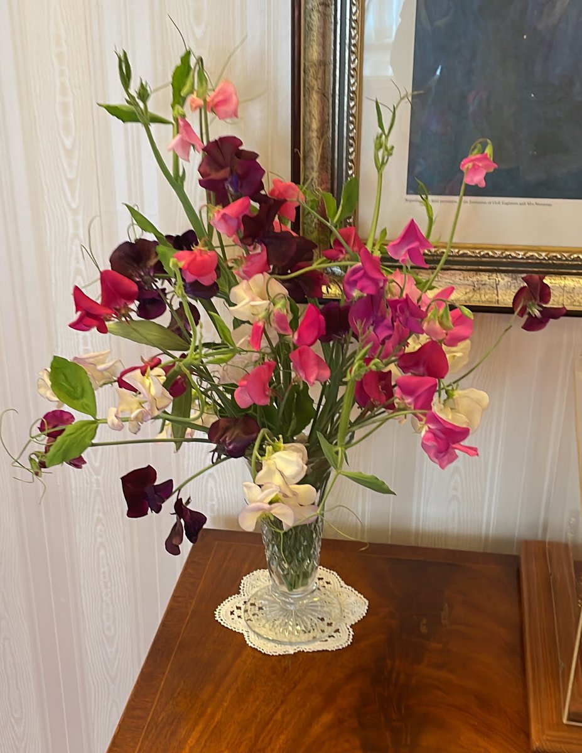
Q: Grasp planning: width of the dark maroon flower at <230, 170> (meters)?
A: ~0.051m.
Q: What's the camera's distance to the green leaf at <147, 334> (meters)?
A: ~0.949m.
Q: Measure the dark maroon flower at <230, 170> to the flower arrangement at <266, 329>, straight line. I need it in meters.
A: ~0.123m.
